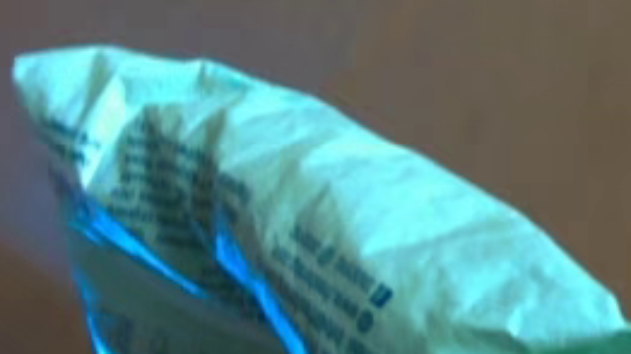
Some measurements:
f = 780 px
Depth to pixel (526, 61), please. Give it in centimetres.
23.5 cm
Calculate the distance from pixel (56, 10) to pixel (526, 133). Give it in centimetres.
16.0 cm
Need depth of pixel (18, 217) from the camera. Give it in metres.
0.324 m
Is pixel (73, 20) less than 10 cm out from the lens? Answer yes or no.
no
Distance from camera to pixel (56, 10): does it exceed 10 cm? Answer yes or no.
yes
